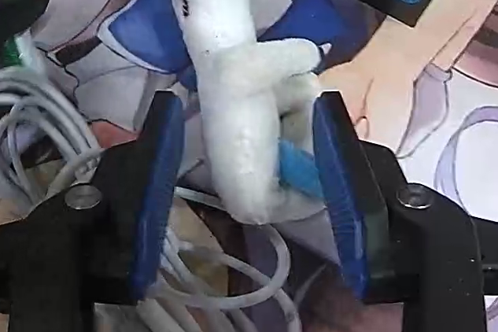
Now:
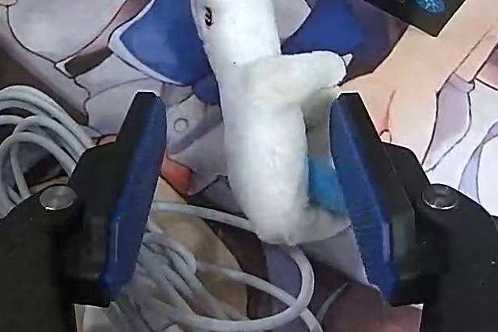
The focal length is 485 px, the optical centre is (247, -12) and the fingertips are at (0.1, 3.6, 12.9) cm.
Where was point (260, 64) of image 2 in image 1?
[232, 51]
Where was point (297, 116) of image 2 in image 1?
[269, 101]
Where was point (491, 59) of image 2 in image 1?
[468, 49]
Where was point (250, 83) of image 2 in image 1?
[223, 70]
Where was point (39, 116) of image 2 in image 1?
[37, 96]
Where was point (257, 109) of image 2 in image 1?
[229, 95]
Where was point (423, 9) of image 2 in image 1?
[400, 0]
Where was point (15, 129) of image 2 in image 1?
[12, 108]
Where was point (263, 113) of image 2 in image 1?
[234, 98]
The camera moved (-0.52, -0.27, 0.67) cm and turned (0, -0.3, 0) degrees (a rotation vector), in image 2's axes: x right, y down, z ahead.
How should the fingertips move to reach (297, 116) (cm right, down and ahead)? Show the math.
Match in image 1: (269, 101)
Lens distortion: too large to triangulate
Depth ≈ 11.3 cm
Right of the camera = (x - centre x) * depth / focal length = (297 - 247) * 11.3 / 485 = 1.2 cm
Down from the camera = (y - centre y) * depth / focal length = (116 - (-12)) * 11.3 / 485 = 3.0 cm
From the fingertips = (right, down, depth) - fingertips = (1.2, 3.0, 11.3) - (0.1, 3.6, 12.9) = (1.1, -0.6, -1.6) cm
If I closed now, would that point be between the fingertips? yes
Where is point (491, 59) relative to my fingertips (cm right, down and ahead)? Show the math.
Match in image 1: (468, 49)
Lens distortion: too large to triangulate
Depth ≈ 15.3 cm
Right of the camera ≈ 8.5 cm
Down from the camera ≈ 2.5 cm
From the fingertips = (right, down, depth) - fingertips = (8.5, 2.5, 15.3) - (0.1, 3.6, 12.9) = (8.4, -1.1, 2.4) cm
If I closed now, would that point be between the fingertips? no
